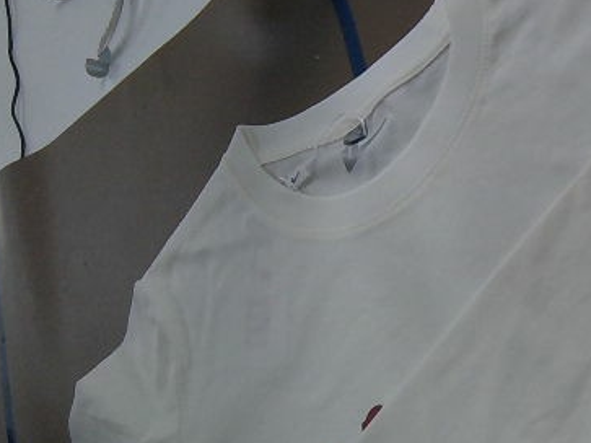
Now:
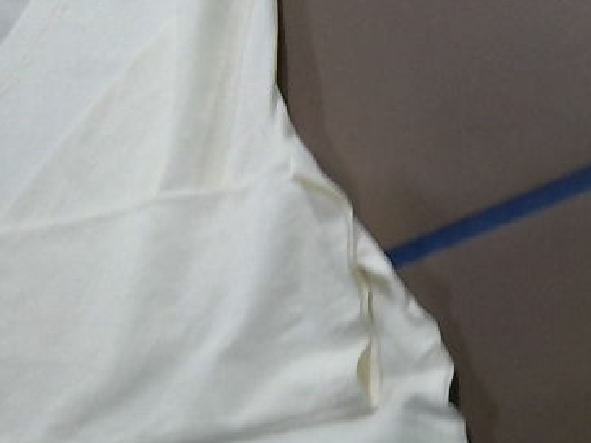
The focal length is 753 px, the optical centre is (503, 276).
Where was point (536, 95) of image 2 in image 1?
out of view
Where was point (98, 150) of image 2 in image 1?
[560, 267]
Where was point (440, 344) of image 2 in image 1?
out of view
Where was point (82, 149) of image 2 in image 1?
[536, 265]
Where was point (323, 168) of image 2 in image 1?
out of view
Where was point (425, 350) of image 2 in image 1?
out of view
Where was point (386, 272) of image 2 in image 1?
out of view
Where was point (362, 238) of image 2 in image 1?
out of view
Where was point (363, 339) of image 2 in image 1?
out of view
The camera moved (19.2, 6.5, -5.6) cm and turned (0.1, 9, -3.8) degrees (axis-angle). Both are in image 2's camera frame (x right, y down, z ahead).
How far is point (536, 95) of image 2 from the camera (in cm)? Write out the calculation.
In image 1: out of view, so can't triangulate
Depth ≈ 32.0 cm
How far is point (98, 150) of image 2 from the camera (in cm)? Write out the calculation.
In image 1: (560, 267)
Lens distortion: small
With the camera's turn undone = (560, 267) rotated by (-0.1, -9, 3.8) degrees = (442, 268)
Shift in x = 442 - 98 = 344 px
Pixels from centre = 442 - 503 = -61 px
Depth = (focal length · move right - pixels from centre · move ahead) / shift = (753 · 19.2 - (-61) · (-5.6)) / 344 = (14457.6 - 341.6) / 344 = 14116 / 344 = 41.0 cm
